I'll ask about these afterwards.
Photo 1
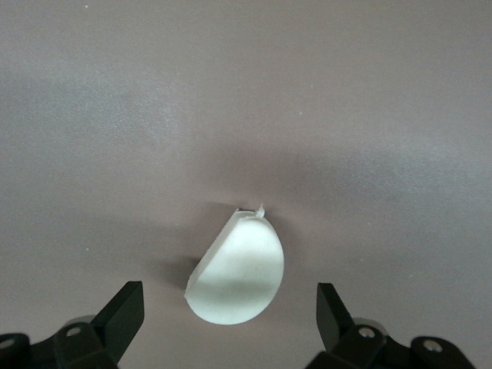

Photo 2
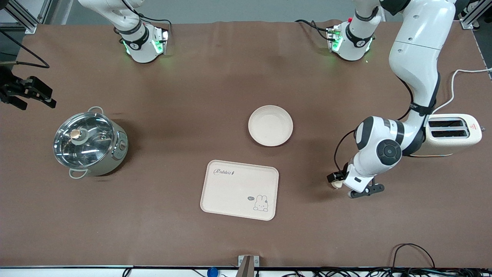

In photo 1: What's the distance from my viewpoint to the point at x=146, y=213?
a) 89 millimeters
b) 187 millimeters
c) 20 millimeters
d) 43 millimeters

b

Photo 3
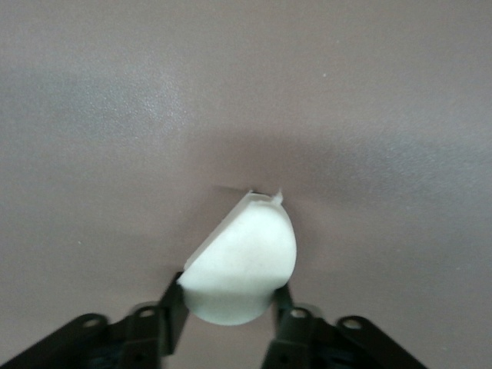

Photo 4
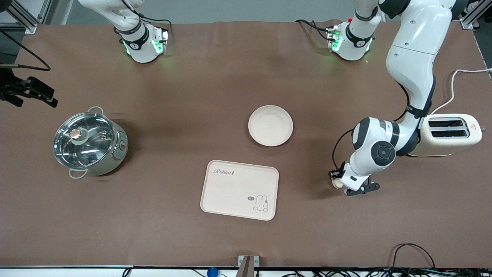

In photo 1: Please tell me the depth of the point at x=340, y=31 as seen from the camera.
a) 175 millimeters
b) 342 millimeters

a

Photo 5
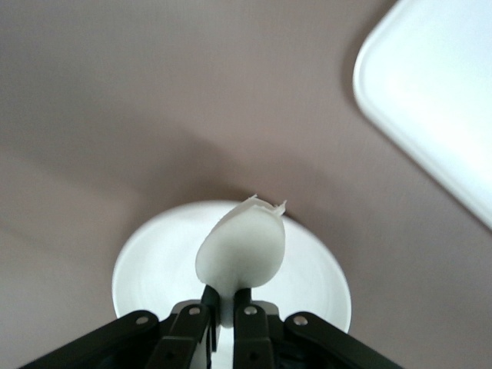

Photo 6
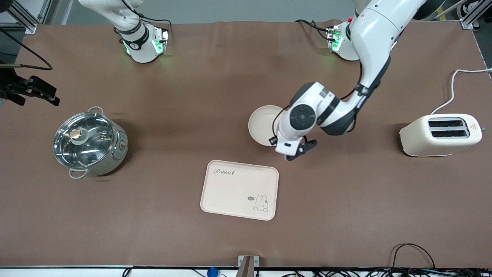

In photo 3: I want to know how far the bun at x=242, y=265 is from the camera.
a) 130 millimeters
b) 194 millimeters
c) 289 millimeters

a

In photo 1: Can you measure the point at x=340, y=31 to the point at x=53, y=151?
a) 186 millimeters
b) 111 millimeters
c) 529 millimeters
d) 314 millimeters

a

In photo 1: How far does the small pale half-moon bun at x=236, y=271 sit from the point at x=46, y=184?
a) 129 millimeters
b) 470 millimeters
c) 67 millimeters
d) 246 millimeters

a

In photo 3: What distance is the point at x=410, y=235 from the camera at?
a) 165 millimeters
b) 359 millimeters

a

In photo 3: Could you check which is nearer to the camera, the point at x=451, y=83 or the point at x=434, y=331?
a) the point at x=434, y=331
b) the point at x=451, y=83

b

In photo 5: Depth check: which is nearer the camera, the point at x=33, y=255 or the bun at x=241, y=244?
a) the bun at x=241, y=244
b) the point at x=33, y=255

a

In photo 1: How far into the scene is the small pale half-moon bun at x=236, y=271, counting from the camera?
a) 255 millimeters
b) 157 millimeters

b

